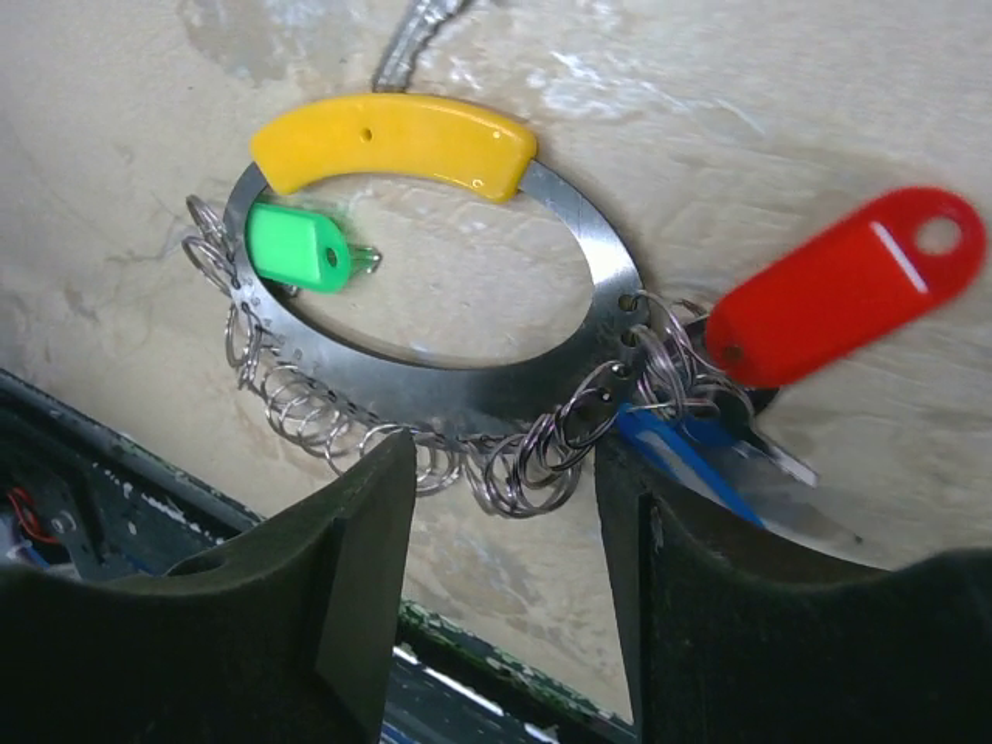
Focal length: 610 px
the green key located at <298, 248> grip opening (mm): 22
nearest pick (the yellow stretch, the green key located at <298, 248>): yellow stretch
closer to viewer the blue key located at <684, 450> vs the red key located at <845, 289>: red key
